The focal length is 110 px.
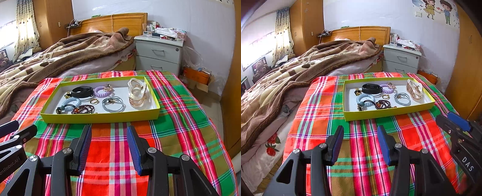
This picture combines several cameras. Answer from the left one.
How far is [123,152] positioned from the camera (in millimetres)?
189

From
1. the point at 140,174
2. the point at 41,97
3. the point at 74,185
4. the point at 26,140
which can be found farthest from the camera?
the point at 41,97

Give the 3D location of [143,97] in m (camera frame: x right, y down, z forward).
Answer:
(0.054, -0.001, 0.268)

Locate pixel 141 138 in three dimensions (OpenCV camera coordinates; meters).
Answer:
(0.019, 0.036, 0.095)

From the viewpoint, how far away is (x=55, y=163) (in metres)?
0.057

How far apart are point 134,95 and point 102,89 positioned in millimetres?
126

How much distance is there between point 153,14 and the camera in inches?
40.86

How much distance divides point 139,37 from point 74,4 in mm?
1747

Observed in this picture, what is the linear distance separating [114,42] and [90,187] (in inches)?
35.95

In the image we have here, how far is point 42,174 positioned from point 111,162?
13.6 cm

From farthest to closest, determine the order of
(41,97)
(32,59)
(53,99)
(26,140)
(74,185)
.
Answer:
1. (32,59)
2. (41,97)
3. (53,99)
4. (74,185)
5. (26,140)

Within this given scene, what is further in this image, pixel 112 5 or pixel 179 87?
pixel 112 5

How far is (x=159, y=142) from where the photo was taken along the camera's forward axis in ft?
0.654

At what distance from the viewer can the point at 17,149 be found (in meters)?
0.069

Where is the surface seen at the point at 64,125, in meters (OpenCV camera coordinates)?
(-0.131, 0.064, 0.240)

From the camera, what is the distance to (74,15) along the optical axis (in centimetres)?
164.7

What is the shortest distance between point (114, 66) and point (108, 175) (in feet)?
2.477

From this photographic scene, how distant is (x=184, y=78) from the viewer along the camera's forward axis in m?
0.970

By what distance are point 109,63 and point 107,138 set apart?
622 mm

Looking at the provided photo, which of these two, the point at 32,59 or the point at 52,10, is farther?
the point at 52,10

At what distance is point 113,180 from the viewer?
5.76 inches

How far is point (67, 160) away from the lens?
6.5 cm

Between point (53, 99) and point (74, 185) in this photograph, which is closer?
point (74, 185)
